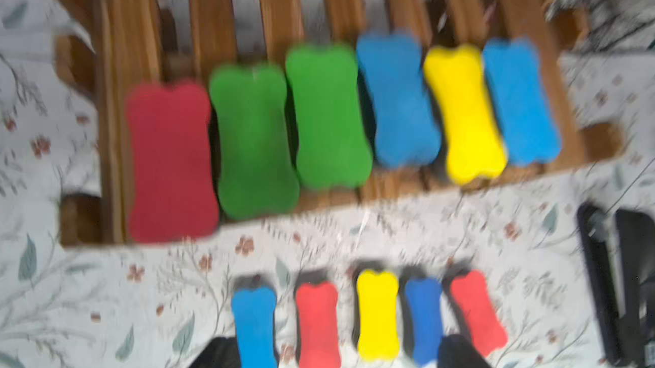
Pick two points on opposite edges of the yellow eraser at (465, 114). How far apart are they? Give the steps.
Physical size: about 6.9 cm
Edge pixels: (450, 48), (480, 176)
Apparent size = sqrt((480 - 450)^2 + (176 - 48)^2) = 131 px
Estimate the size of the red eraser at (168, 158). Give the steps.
Physical size: about 6.7 cm
Edge pixels: (163, 86), (175, 240)
Apparent size = sqrt((175 - 163)^2 + (240 - 86)^2) = 154 px
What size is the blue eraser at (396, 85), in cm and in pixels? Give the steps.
Physical size: about 6.7 cm
Edge pixels: (387, 35), (412, 165)
Apparent size = sqrt((412 - 387)^2 + (165 - 35)^2) = 132 px
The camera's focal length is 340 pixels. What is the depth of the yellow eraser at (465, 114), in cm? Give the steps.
Depth = focal length * physical size / apparent size = 340 * 6.9 / 131 = 17.9 cm
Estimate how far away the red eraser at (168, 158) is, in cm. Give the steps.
Depth = focal length * physical size / apparent size = 340 * 6.7 / 154 = 14.8 cm
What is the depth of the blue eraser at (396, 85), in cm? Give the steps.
Depth = focal length * physical size / apparent size = 340 * 6.7 / 132 = 17.3 cm
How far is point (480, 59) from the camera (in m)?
0.197
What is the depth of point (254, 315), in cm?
28.5
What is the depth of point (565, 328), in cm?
34.9
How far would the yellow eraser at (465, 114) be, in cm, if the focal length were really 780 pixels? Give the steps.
Depth = focal length * physical size / apparent size = 780 * 6.9 / 131 = 41.1 cm
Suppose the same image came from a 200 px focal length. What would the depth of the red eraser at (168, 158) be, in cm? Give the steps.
Depth = focal length * physical size / apparent size = 200 * 6.7 / 154 = 8.7 cm
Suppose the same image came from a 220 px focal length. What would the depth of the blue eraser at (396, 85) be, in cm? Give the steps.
Depth = focal length * physical size / apparent size = 220 * 6.7 / 132 = 11.2 cm
